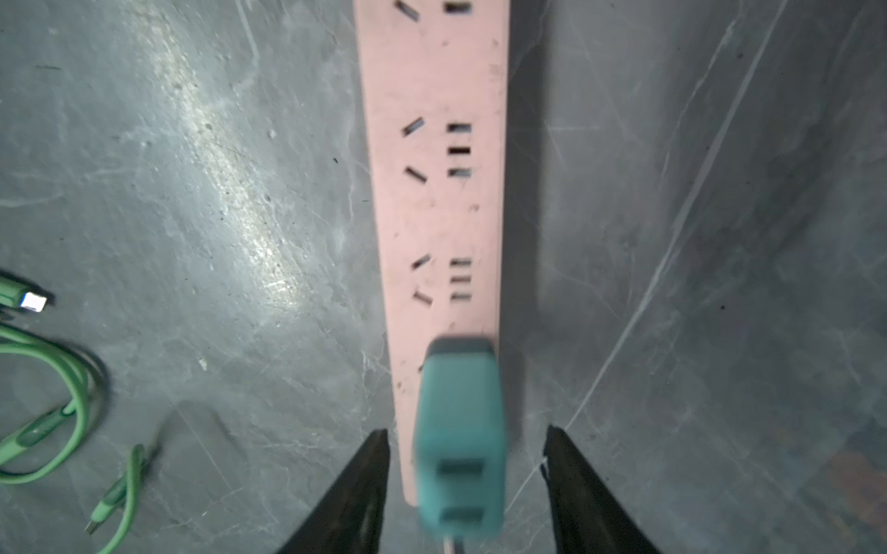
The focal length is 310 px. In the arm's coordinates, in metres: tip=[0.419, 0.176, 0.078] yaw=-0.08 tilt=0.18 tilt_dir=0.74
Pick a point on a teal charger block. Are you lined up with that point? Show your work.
Teal charger block: at (458, 432)
Going straight down, the gripper lands at: (459, 447)
Gap right in the picture: about 0.000 m
Gap up in the picture: about 0.005 m
Picture right, in the arm's axes = (cos(yaw), sin(yaw)) = (cos(-0.08), sin(-0.08)) = (0.997, -0.080)
Picture up, in the arm's axes = (-sin(yaw), cos(yaw)) = (0.080, 0.997)
Move = gap right * picture right + gap up * picture up = 0.000 * (0.997, -0.080) + 0.005 * (0.080, 0.997) = (0.000, 0.005) m
Target = tip + move = (0.419, 0.176) + (0.000, 0.005) = (0.419, 0.181) m
Length of the move = sqrt(0.000^2 + 0.005^2) = 0.005 m
Lined up (within 0.02 m)? 0.005 < 0.02, so yes
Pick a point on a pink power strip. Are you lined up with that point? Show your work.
Pink power strip: at (433, 167)
Going straight down, the gripper lands at: (459, 447)
Gap right in the picture: about -0.006 m
Gap up in the picture: about 0.075 m
Picture right, in the arm's axes = (cos(yaw), sin(yaw)) = (cos(-0.08), sin(-0.08)) = (0.997, -0.080)
Picture up, in the arm's axes = (-sin(yaw), cos(yaw)) = (0.080, 0.997)
Move = gap right * picture right + gap up * picture up = -0.006 * (0.997, -0.080) + 0.075 * (0.080, 0.997) = (0.000, 0.075) m
Target = tip + move = (0.419, 0.176) + (0.000, 0.075) = (0.419, 0.251) m
Length of the move = sqrt(0.000^2 + 0.075^2) = 0.075 m
Lined up (within 0.02 m)? 0.075 >= 0.02, so no
